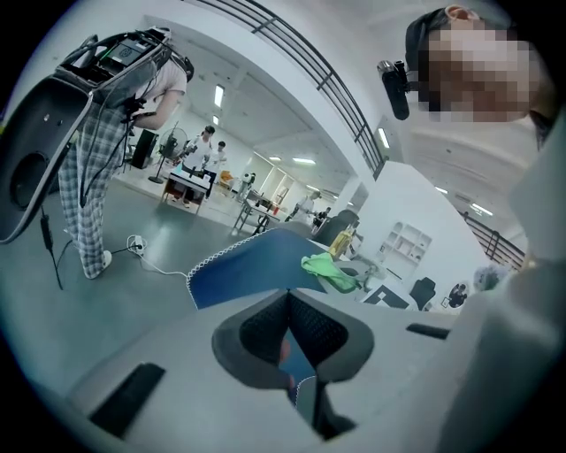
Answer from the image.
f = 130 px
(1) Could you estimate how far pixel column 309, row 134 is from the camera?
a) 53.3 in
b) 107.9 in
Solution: b
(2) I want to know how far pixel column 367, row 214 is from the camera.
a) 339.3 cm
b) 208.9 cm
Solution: a
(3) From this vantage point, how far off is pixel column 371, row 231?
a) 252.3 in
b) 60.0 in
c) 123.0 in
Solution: c
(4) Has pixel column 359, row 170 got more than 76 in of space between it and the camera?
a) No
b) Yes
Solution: b
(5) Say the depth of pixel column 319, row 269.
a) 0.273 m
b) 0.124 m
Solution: a
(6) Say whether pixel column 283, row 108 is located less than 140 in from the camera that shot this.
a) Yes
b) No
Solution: a
